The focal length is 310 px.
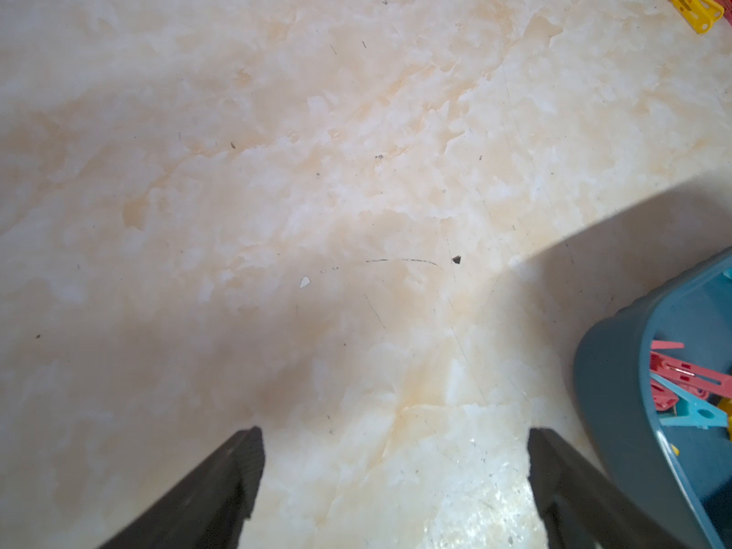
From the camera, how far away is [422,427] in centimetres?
17.6

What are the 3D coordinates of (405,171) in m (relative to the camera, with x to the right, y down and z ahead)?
(0.028, -0.068, 0.213)

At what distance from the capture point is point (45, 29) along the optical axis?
219mm

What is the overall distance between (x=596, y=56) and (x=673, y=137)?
0.303 ft

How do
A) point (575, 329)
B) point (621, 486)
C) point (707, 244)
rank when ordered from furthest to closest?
point (707, 244)
point (575, 329)
point (621, 486)

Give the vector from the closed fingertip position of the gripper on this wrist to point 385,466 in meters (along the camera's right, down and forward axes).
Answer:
(0.004, 0.050, 0.075)

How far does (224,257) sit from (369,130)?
126 mm

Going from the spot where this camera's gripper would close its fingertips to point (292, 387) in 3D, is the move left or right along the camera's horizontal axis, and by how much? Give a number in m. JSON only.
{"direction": "left", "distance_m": 0.048}

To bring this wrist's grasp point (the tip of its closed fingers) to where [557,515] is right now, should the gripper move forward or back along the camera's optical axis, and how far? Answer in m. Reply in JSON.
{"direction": "back", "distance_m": 0.018}

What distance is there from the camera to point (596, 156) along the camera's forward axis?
23.0 cm

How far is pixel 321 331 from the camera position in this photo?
0.607 ft

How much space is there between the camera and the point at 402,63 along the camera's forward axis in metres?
0.23

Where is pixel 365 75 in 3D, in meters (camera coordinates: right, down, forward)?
(0.000, -0.140, 0.229)

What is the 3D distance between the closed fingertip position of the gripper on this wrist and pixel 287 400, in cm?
9.6

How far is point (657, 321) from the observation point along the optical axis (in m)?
0.13

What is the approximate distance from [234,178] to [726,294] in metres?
0.36

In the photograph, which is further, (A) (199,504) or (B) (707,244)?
(B) (707,244)

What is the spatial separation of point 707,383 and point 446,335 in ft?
0.55

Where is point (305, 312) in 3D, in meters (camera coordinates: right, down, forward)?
(-0.035, 0.021, 0.187)

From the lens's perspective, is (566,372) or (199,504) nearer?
(199,504)

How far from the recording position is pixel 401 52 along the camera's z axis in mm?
237

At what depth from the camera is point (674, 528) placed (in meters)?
0.13

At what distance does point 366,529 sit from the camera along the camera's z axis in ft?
0.54

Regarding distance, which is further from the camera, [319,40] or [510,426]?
[319,40]

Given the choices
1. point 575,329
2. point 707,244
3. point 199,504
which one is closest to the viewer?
point 199,504

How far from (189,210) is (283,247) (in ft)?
0.20

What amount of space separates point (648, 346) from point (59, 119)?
13.71 inches
